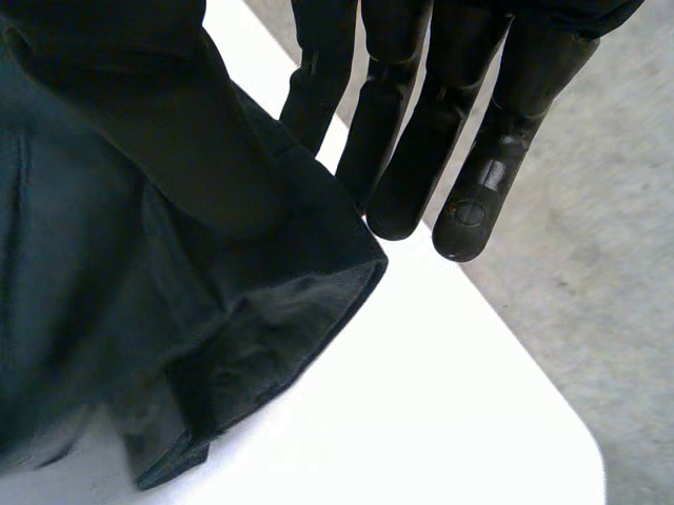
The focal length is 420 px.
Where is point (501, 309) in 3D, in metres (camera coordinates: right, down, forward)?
(0.268, 0.097, 0.660)

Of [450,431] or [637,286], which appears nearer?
[450,431]

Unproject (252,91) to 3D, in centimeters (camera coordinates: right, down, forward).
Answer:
(-11.2, -21.8, 57.1)

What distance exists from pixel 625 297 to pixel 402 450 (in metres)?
0.417

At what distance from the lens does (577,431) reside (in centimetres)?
60.7

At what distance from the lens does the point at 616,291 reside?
57.1 centimetres

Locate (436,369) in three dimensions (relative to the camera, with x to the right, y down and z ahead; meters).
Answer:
(0.114, 0.134, 0.460)

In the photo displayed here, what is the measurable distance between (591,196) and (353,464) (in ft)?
1.563

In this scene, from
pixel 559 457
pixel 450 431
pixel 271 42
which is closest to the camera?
pixel 450 431

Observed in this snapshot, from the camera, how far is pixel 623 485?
62.8 cm

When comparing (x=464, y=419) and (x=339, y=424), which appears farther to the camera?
(x=464, y=419)

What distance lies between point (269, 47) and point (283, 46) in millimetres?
50

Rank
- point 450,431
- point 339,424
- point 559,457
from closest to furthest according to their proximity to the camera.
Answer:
point 339,424
point 450,431
point 559,457

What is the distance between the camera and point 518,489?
0.432m

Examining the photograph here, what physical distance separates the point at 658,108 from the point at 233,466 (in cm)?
60.2

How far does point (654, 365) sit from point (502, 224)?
280 mm

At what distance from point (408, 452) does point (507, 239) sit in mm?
387

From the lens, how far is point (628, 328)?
0.575 metres

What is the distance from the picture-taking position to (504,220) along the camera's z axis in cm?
62.3

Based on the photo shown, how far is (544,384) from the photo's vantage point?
62.3 centimetres

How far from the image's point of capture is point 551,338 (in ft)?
2.072

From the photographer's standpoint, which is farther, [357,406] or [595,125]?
[595,125]

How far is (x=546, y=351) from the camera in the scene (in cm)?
64.0
